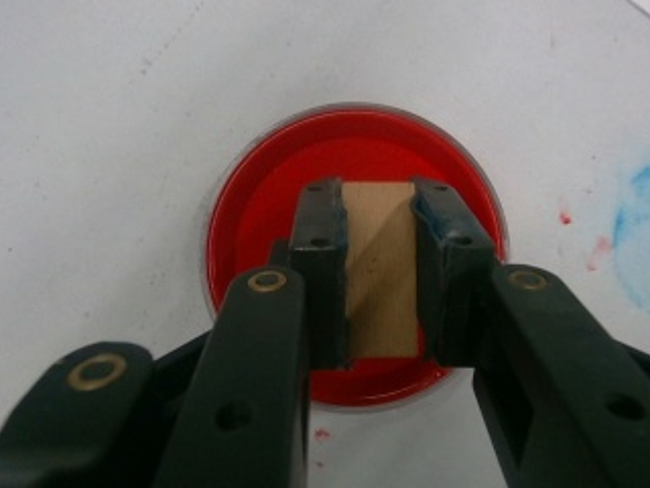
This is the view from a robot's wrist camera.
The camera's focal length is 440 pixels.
Question: ok so point (640,88) and point (334,208), which one is further away from the camera in this shot
Answer: point (640,88)

Question: Tell which is farther away: point (541,281) or point (315,90).
Answer: point (315,90)

Question: Tell me how far into the scene point (234,147) sits, measured from the camera. Measure in millimetres. Roughly is fine.
Answer: 132

Question: is point (133,340) further away than 200 mm from cam
Return a boolean.
Answer: false

Question: What's the z-distance of point (47,39) from the camera? Measure in millimetres. Roughly is fine.
Answer: 138

